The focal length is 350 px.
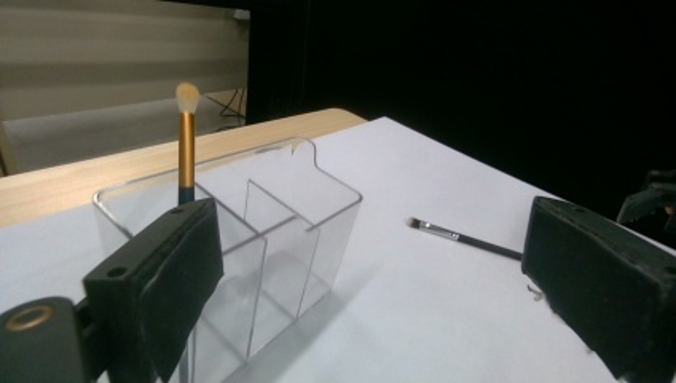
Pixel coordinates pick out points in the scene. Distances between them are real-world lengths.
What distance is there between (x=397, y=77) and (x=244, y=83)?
95.1 centimetres

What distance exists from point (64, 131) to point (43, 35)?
18.06 inches

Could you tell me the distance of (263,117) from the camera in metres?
1.461

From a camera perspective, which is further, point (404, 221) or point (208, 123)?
point (208, 123)

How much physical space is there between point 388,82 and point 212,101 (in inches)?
45.40

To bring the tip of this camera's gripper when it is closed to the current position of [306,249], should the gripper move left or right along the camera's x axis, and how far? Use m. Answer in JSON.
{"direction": "left", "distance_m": 0.026}

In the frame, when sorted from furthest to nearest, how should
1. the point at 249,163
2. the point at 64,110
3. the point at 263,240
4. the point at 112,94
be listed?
the point at 112,94
the point at 64,110
the point at 249,163
the point at 263,240

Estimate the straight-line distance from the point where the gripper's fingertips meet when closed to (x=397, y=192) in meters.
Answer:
0.298

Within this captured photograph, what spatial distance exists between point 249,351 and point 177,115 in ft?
6.000

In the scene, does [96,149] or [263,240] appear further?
[96,149]

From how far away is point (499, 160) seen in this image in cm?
103.0

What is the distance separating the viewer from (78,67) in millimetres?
1177

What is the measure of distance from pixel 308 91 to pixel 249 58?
11.18 inches

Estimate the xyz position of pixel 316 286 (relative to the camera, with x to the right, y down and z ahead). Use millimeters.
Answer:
(-14, 62, 226)

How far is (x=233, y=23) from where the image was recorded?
5.116 ft

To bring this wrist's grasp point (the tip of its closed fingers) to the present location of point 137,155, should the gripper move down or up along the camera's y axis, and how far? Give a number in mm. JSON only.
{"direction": "up", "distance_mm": 47}

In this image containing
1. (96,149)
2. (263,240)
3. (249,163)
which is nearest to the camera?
(263,240)

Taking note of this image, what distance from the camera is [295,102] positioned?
4.925 ft

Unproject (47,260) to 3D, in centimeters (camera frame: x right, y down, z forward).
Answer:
(-19.0, 4.5, 22.3)

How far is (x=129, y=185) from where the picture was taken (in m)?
0.149

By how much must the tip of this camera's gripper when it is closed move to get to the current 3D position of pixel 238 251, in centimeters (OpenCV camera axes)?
(-4.9, 1.6, 2.2)

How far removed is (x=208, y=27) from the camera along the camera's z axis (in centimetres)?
147.7

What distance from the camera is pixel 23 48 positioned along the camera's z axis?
1.043 m

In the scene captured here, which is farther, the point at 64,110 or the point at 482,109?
the point at 64,110

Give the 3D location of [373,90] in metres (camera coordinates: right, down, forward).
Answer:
(0.126, -0.362, 1.236)

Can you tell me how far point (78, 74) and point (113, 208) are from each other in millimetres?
1379

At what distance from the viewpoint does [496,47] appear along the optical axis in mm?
955
